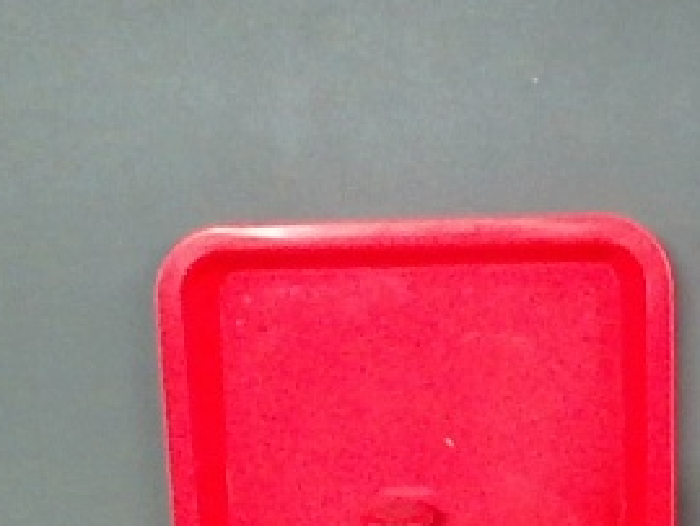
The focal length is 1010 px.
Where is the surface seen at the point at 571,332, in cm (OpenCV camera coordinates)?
(11.8, 3.7, 52.3)

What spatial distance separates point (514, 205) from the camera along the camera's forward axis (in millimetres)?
531

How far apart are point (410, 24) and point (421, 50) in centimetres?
1.4

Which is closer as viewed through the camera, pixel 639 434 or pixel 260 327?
pixel 639 434

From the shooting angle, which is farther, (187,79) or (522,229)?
(187,79)

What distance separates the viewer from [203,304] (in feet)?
1.821

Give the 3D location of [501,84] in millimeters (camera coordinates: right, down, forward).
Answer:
(80, -92, 531)

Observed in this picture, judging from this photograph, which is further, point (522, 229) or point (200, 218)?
point (200, 218)

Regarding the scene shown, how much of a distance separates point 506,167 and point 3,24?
0.278 m

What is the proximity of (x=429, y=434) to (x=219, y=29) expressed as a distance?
24.0cm

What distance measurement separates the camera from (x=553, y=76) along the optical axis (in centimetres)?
52.5

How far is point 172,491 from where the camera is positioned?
0.553 meters

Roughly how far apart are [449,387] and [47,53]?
0.278m

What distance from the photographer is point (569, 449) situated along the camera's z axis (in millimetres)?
526

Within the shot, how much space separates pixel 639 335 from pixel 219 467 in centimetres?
24.0

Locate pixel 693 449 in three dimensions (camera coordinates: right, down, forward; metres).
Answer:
(0.184, 0.100, 0.515)

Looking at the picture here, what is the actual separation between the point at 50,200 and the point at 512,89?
0.841 feet

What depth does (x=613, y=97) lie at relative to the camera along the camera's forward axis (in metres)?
0.519

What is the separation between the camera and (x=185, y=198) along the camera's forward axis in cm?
56.7

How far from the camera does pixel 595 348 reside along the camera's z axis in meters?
0.521

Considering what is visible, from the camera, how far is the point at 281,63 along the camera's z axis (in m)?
0.554
